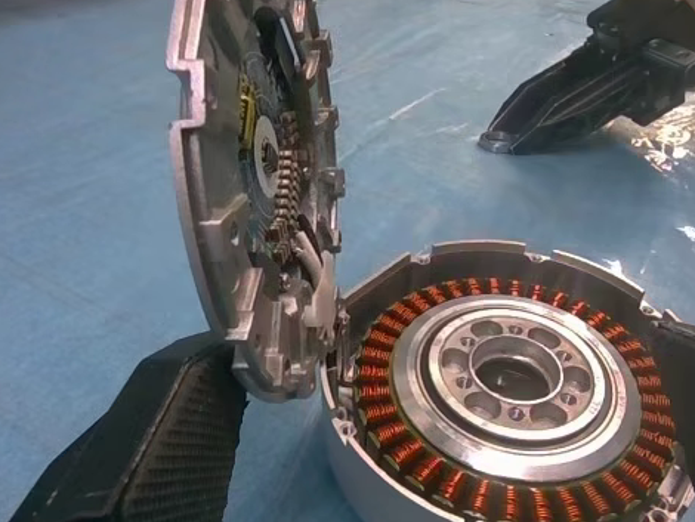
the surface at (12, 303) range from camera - 0.201 metres.
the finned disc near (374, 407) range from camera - 0.128 metres.
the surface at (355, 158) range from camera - 0.289 metres.
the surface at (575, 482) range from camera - 0.115 metres.
